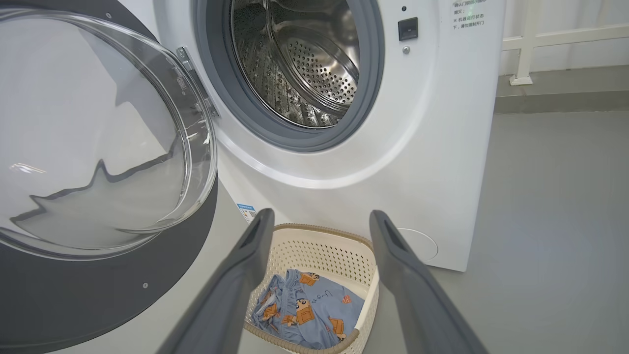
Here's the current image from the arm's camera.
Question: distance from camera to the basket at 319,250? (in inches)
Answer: 21

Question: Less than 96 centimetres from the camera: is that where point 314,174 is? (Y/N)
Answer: Y.

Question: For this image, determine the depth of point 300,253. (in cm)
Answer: 57

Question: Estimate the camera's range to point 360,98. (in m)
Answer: 0.34

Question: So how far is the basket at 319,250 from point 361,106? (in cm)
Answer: 33

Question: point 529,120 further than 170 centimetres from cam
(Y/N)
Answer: N.

